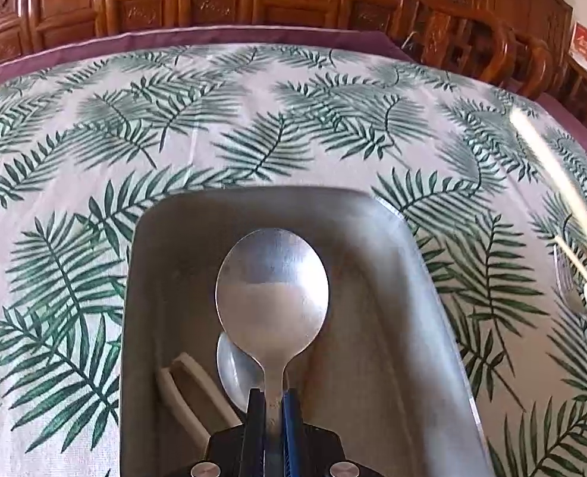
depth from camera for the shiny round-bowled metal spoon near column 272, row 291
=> roughly 139 millimeters
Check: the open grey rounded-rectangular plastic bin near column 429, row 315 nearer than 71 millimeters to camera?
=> no
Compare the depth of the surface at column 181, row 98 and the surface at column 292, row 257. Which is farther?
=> the surface at column 181, row 98
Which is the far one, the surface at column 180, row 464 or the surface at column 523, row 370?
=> the surface at column 523, row 370
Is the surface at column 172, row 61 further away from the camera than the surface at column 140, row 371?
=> yes
